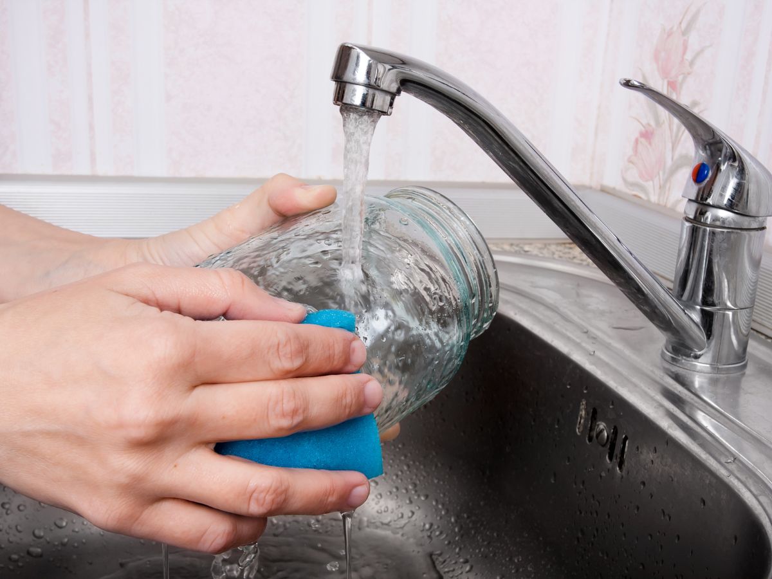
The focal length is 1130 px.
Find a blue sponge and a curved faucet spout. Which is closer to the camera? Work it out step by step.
Blue sponge: pixel (320, 442), depth ≈ 42.9 cm
Curved faucet spout: pixel (520, 165), depth ≈ 49.9 cm
Depths: 42.9 < 49.9
Answer: blue sponge
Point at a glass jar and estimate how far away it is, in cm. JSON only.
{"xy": [397, 286], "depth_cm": 49.9}
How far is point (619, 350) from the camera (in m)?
0.613
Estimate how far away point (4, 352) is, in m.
0.414
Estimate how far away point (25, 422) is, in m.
0.409
